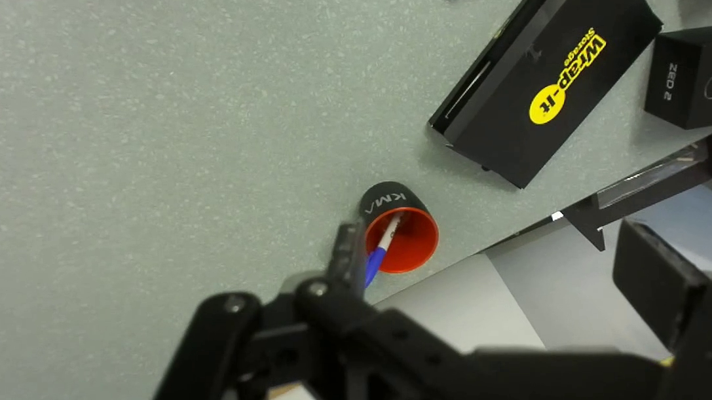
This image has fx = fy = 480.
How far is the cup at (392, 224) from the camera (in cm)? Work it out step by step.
True size ≈ 11.0 cm
Edges: (369, 189), (420, 265)
Size in the image = √((420 − 369)² + (265 − 189)²) = 92 px
Distance from the camera = focal length × true size ÷ size in the image = 480 × 11.0 ÷ 92 = 57.4 cm
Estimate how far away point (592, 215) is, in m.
0.787
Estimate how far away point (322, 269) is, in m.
0.647
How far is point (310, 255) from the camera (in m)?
0.633
